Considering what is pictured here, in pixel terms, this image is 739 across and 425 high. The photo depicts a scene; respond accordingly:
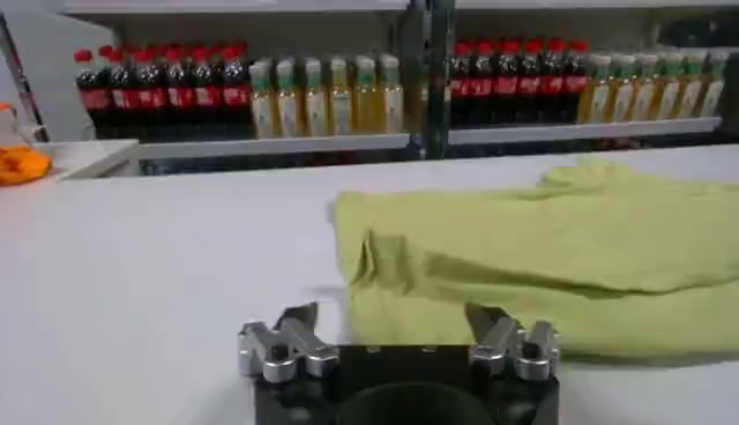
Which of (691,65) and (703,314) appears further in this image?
(691,65)

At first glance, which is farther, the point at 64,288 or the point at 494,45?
the point at 494,45

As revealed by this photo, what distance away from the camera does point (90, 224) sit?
1.357ft

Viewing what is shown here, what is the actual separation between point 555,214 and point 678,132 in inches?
42.55

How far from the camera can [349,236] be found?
0.375m

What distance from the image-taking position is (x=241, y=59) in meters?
1.027

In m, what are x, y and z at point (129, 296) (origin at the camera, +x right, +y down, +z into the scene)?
(-0.187, 0.061, 0.295)

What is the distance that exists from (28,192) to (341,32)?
1.013m

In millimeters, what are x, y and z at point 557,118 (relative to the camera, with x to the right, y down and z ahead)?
(565, -300, 1149)

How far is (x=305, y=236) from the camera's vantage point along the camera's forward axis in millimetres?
382

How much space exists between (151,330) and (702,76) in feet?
5.026

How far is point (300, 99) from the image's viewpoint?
1.058 meters

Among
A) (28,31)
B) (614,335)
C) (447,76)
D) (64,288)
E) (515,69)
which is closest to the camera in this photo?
(614,335)

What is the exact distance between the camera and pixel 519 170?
0.567 m

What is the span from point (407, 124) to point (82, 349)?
0.956 m

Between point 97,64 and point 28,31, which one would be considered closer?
point 97,64

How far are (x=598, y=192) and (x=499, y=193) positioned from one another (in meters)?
0.134

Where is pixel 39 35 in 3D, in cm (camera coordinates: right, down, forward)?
(-107.4, -59.2, 123.3)

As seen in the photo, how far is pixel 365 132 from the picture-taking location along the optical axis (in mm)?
1096

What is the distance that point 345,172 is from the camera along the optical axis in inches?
22.24

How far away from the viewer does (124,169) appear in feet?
2.523

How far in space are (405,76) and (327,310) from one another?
925mm

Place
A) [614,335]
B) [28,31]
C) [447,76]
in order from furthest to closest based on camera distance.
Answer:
[28,31]
[447,76]
[614,335]
